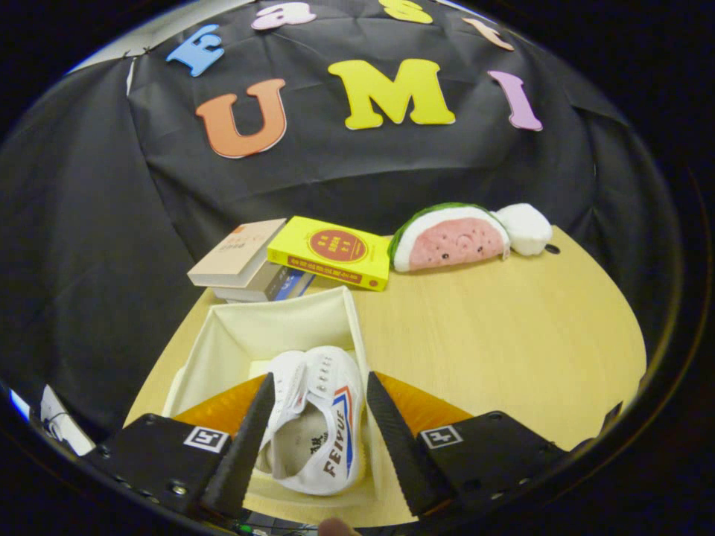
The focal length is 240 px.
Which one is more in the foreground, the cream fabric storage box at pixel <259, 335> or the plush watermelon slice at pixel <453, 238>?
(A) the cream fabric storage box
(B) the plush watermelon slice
A
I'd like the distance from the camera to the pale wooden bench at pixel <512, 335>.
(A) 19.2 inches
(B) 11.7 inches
B
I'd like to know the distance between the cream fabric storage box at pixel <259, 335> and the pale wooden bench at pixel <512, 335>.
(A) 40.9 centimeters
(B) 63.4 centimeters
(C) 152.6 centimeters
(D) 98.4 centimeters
A
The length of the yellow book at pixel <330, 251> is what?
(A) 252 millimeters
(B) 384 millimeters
A
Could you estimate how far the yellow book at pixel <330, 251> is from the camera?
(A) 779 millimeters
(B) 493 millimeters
B
